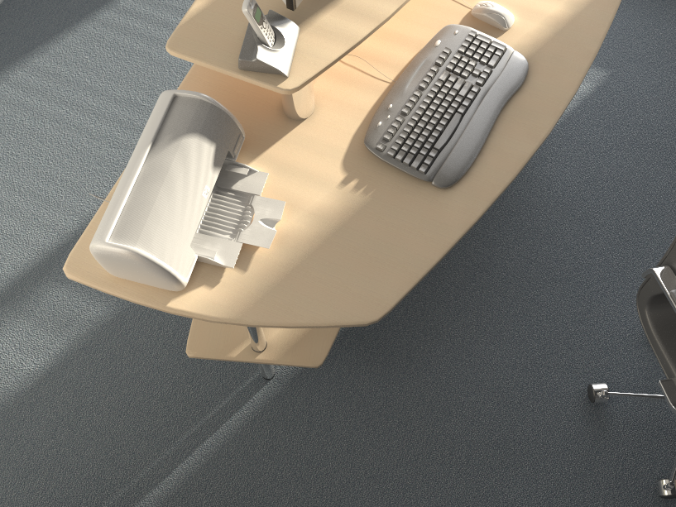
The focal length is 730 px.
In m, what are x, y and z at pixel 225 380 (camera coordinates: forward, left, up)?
(2.29, 0.35, -0.40)

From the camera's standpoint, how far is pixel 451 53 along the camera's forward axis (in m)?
1.90

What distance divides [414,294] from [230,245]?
91 cm

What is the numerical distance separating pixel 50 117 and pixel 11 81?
9.8 inches

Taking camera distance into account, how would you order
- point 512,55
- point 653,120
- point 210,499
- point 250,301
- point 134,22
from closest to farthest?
point 250,301 → point 512,55 → point 210,499 → point 653,120 → point 134,22

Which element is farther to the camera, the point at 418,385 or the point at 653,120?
the point at 653,120

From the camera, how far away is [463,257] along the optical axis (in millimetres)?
2474

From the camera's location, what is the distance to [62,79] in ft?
9.26

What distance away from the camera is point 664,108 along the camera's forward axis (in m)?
2.74

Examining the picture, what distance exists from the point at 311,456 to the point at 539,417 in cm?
71

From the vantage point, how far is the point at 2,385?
90.3 inches

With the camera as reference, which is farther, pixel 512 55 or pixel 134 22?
pixel 134 22

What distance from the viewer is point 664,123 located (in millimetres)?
2706

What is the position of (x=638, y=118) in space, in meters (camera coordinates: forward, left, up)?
(2.72, -1.10, 0.50)

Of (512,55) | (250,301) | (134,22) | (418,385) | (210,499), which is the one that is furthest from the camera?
(134,22)

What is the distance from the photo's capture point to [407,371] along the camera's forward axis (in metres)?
2.30

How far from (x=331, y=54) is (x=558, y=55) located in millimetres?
619

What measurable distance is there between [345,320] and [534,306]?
1009mm

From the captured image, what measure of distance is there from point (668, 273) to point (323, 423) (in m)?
1.08

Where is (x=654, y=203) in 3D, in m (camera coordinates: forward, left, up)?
(2.56, -1.10, 0.17)

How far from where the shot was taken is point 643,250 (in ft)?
8.14

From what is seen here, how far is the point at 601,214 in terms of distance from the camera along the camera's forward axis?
2.54 m
